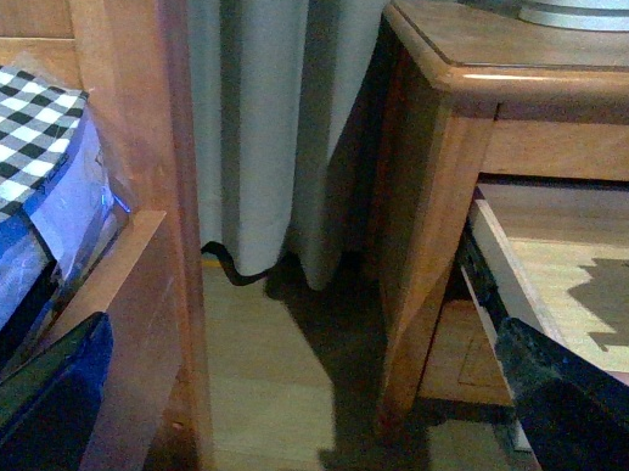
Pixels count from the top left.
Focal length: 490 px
The wooden bed post near [132, 178] lies to the gripper's left.
Right now, the nightstand near [442, 178] is 355 millimeters from the gripper tips.
